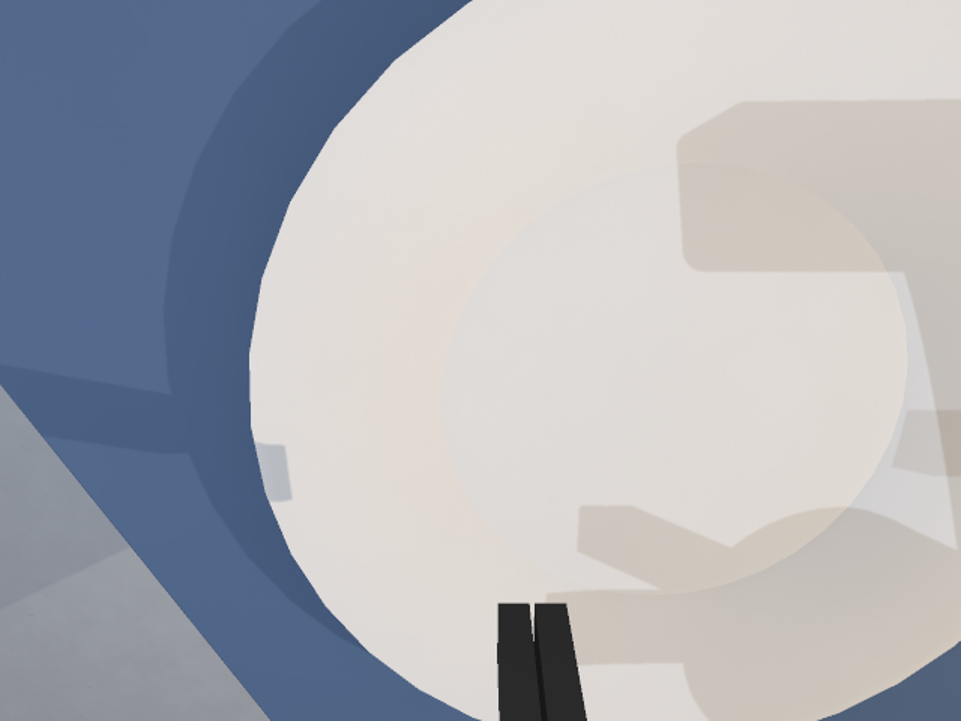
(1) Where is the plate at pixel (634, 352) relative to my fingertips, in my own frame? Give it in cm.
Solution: 2.9 cm to the right, 4.0 cm up and 5.5 cm forward
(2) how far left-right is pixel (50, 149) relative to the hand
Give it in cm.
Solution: 11.0 cm to the left
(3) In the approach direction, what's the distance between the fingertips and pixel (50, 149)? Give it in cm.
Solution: approx. 5.7 cm
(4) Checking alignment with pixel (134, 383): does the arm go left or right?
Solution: left
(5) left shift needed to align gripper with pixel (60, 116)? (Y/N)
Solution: Y
